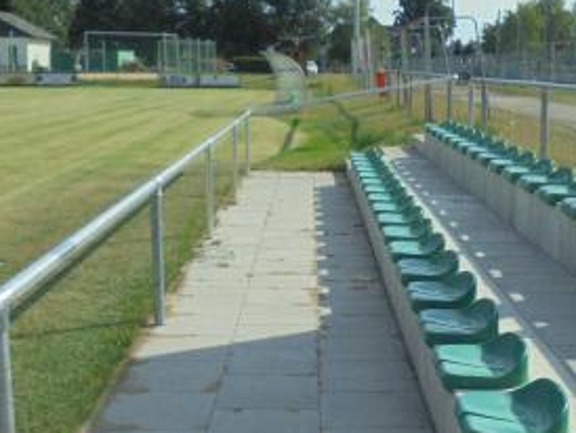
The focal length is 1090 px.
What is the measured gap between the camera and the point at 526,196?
26.5 feet

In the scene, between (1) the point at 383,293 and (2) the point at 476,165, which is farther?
(2) the point at 476,165

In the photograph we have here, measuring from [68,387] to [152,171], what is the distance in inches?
452

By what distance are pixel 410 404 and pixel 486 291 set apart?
1176 mm

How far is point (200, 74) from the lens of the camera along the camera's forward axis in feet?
189

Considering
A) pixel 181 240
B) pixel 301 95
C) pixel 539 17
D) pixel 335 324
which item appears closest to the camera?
pixel 335 324

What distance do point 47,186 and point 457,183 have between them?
253 inches

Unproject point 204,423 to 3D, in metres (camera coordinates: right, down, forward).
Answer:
(-0.38, 0.95, 5.02)

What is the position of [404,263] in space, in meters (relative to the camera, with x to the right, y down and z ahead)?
(0.66, 0.27, 6.12)

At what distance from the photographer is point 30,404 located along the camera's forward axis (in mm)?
5271

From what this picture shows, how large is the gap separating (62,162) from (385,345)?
13.1 metres

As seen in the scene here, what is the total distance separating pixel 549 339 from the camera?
5243mm

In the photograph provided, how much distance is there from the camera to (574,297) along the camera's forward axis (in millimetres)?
6145

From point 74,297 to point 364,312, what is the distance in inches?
82.6

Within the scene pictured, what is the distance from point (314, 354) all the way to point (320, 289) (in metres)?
1.80

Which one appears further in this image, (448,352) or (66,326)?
(66,326)

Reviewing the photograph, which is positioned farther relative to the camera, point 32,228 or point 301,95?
point 301,95

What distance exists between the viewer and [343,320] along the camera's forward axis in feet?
22.8

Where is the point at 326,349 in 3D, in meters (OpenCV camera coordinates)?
(0.22, 0.77, 6.23)

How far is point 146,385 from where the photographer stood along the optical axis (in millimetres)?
5624

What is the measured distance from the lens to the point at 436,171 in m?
13.2

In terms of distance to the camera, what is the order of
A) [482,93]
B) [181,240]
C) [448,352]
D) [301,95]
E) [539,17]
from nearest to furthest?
1. [448,352]
2. [181,240]
3. [482,93]
4. [301,95]
5. [539,17]

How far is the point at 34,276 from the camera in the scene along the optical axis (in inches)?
149
